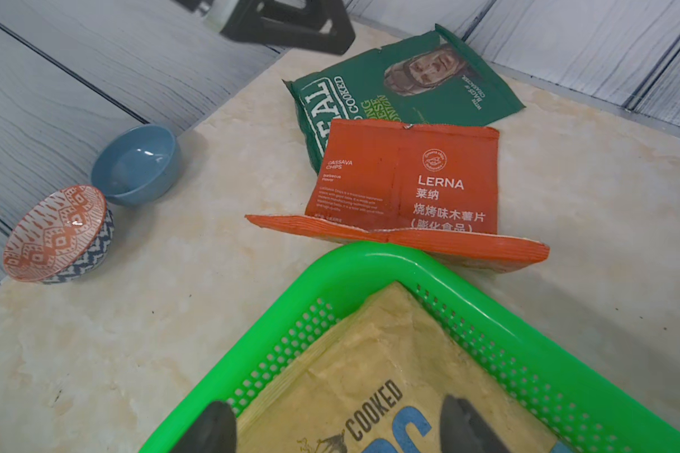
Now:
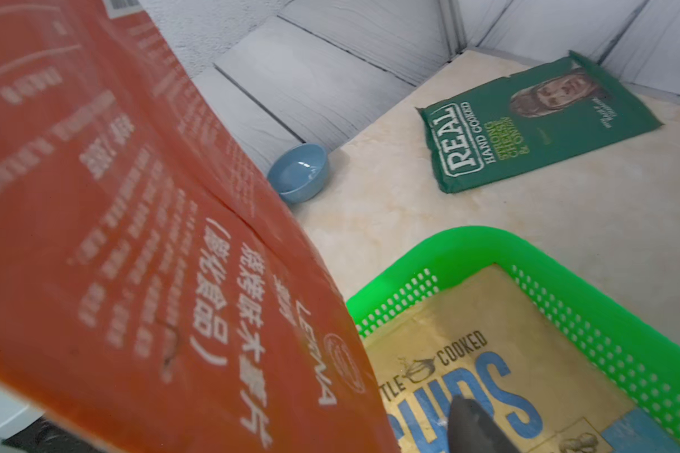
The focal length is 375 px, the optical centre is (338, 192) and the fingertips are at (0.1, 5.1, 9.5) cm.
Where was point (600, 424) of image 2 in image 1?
out of view
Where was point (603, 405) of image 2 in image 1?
[528, 446]
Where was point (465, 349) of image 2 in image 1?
[378, 411]
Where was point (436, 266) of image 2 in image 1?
[331, 292]
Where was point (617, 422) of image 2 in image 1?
out of view
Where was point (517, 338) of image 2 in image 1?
[432, 379]
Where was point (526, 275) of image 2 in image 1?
[429, 292]
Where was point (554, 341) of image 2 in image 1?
[468, 372]
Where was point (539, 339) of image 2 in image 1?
[453, 373]
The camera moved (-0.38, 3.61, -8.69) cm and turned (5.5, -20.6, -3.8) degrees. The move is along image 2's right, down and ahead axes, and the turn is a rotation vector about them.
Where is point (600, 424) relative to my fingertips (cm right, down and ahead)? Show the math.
Same point in image 1: out of view, so can't triangulate
Estimated depth ≈ 22.9 cm
Right of the camera ≈ 16.1 cm
Down from the camera ≈ 13.2 cm
From the fingertips = (right, down, depth) − fingertips = (16.1, 13.2, 22.9) − (0.1, 5.1, 9.5) = (16.0, 8.1, 13.4) cm
Between the fingers? no
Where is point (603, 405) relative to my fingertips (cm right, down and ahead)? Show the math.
Same point in image 1: (528, 446)
Lens distortion: small
With the camera's turn undone = (528, 446) rotated by (-5.5, 20.6, 3.8) degrees = (750, 624)
Disparity in y = 624 − 405 = 219 px
Pixels from centre = 624 − 192 = 432 px
Depth = (focal length × move down − pixels from centre × move ahead) ÷ disparity = (375 × 3.61 − 432 × (-8.69)) ÷ 219 = (1353.75 − (-3754.08)) ÷ 219 = 5107.83 ÷ 219 = 23.3 cm
Right of the camera ≈ 16.5 cm
Down from the camera ≈ 12.3 cm
From the fingertips = (right, down, depth) − fingertips = (16.5, 12.3, 23.3) − (0.1, 5.1, 9.5) = (16.4, 7.2, 13.8) cm
Between the fingers? no
